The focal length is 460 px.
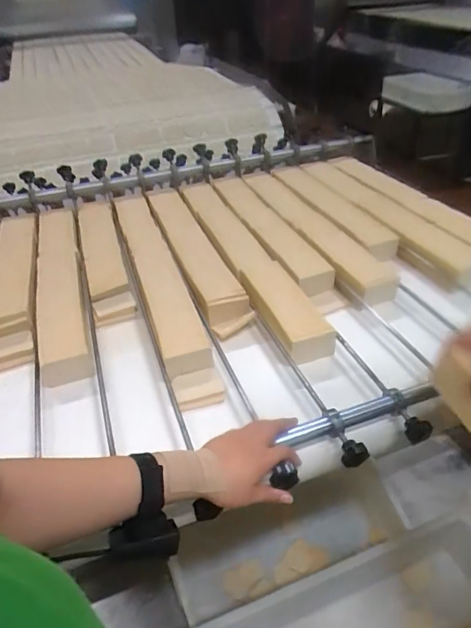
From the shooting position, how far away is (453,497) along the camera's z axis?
1500 millimetres

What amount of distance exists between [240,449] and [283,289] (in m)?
0.404

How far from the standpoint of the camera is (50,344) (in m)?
0.754

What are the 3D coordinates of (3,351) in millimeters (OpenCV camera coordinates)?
(-399, 65, 797)

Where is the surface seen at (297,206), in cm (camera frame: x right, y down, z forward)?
(14.1, -24.3, 105.0)

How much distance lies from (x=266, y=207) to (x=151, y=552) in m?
0.801

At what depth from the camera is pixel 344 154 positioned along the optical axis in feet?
4.289

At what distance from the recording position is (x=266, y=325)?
0.789m

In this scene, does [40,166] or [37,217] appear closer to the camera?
[37,217]

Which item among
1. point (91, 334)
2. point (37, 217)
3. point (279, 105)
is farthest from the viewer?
point (279, 105)

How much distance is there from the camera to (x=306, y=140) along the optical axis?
1.295 meters

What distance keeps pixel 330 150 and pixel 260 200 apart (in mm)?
291

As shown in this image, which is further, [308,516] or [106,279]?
[308,516]

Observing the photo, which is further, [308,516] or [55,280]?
[308,516]

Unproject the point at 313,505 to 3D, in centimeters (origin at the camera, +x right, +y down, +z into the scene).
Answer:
(23.4, 57.4, 138.9)

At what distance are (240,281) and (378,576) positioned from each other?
708 millimetres

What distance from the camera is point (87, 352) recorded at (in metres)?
0.732

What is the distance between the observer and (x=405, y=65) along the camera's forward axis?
7.958 feet

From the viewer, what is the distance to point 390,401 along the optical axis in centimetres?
63.1

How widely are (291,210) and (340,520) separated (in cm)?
90.9

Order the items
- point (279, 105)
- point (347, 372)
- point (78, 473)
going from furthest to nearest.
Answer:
point (279, 105) → point (347, 372) → point (78, 473)

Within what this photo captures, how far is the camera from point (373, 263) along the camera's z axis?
37.31 inches

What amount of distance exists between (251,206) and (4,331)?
1.983ft
